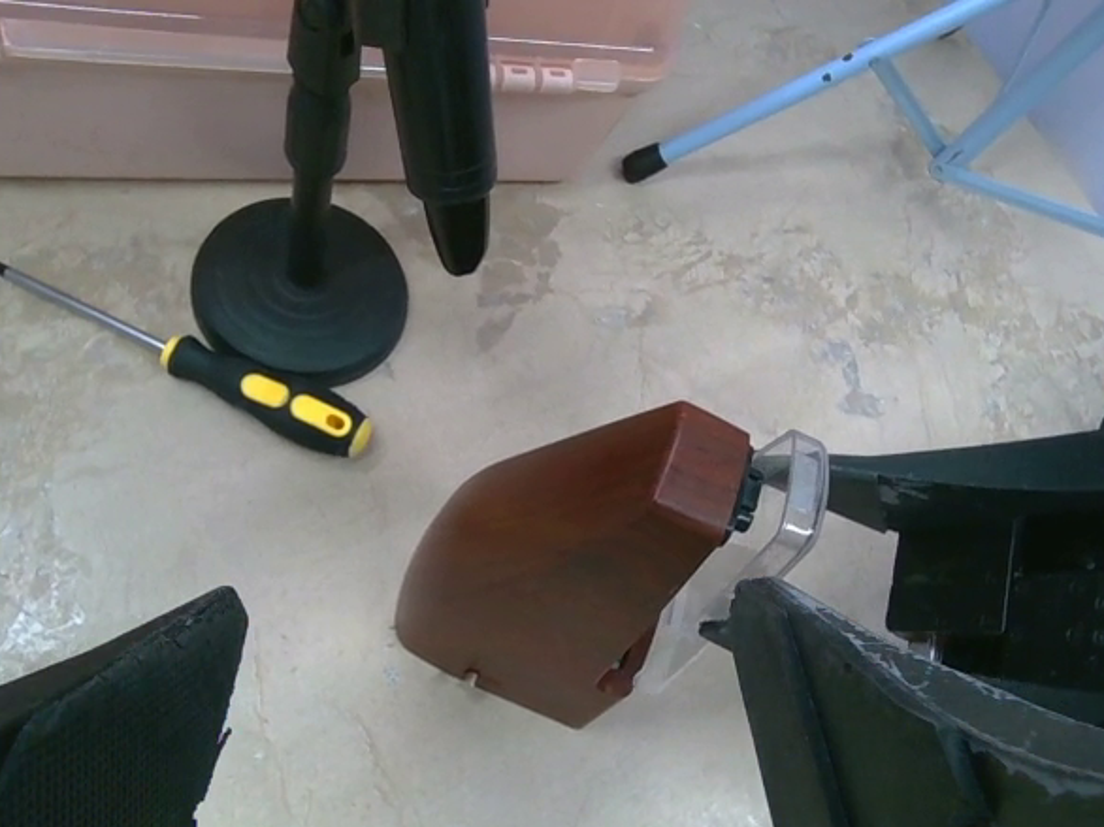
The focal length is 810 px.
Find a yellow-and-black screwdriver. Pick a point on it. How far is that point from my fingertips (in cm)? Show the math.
Where the fingertips would meet: at (498, 597), depth ≈ 14.8 cm
Yellow-and-black screwdriver: at (298, 409), depth ≈ 37.6 cm
Forward = object depth - fingertip depth = 37.6 - 14.8 = 22.8 cm
Right of the fingertips ≈ -10.5 cm
Down from the fingertips ≈ -4.8 cm
Total distance = sqrt(forward^2 + right^2 + down^2) = sqrt(22.8^2 + (-10.5)^2 + (-4.8)^2) = 25.6 cm
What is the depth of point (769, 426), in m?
0.494
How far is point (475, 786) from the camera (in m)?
0.368
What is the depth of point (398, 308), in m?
0.430
